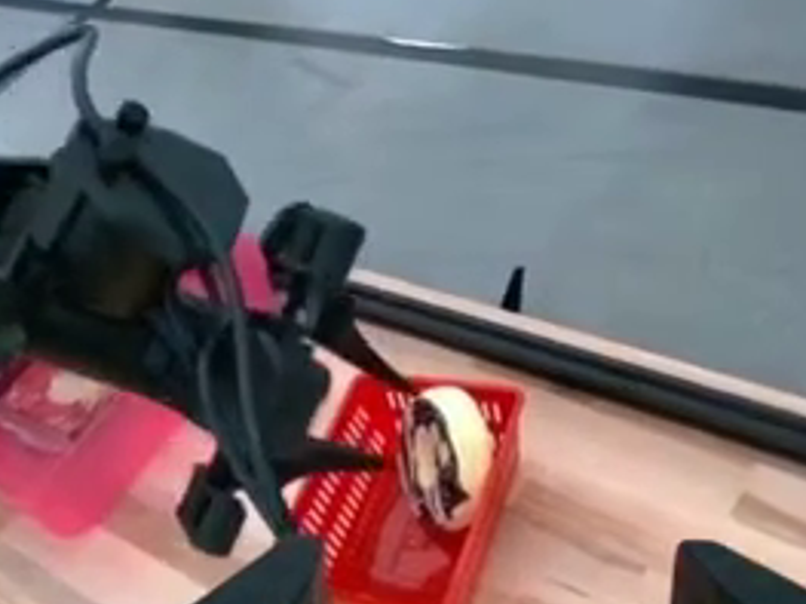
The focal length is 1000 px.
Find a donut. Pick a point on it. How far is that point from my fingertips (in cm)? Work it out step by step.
Where the fingertips would meet: at (505, 581), depth ≈ 10.9 cm
Donut: at (455, 452), depth ≈ 55.5 cm
Ahead = object depth - fingertip depth = 55.5 - 10.9 = 44.6 cm
Right of the fingertips ≈ 1.5 cm
Down from the fingertips ≈ 0.4 cm
Total distance = √(ahead² + right² + down²) = √(44.6² + 1.5² + 0.4²) = 44.6 cm
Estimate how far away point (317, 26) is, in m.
2.892
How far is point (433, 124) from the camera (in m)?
2.404
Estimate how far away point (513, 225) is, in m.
2.078
